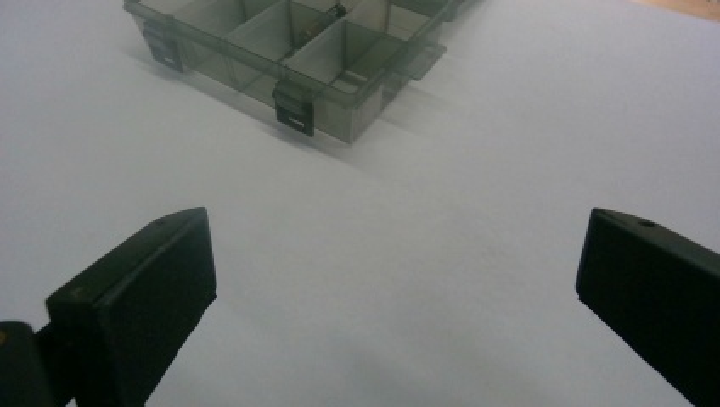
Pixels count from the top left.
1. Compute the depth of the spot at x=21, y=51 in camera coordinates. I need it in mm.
~283 millimetres
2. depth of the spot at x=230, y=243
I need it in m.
~0.193 metres
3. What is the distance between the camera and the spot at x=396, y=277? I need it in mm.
~185 millimetres
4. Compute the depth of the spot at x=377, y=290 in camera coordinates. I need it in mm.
~181 millimetres
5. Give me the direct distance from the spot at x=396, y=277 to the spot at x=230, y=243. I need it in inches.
~3.5 inches
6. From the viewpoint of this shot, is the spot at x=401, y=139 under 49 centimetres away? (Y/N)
Y
